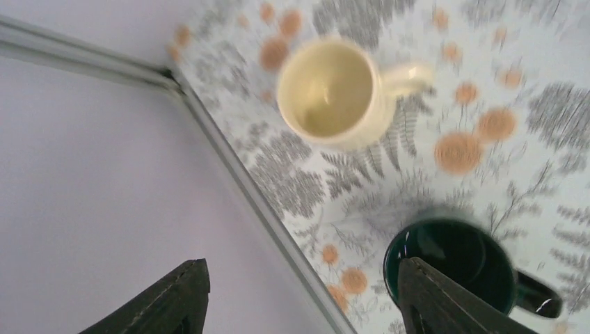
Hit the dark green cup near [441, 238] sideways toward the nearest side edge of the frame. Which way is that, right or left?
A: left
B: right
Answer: B: right
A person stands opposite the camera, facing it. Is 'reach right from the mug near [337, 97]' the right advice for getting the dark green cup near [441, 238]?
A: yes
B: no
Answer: B: no
